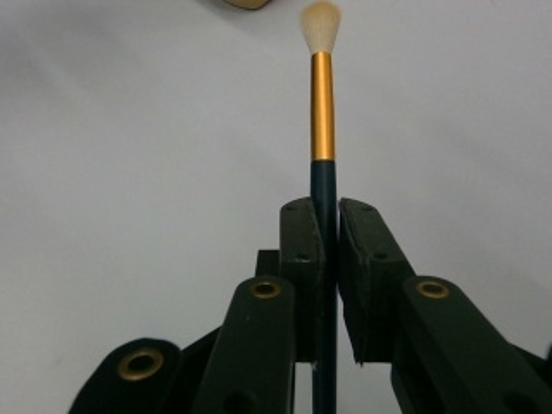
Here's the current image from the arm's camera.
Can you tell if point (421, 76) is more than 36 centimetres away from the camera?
No
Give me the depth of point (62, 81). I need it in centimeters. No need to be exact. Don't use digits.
Twenty-seven centimetres
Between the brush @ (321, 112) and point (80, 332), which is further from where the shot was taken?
Point (80, 332)
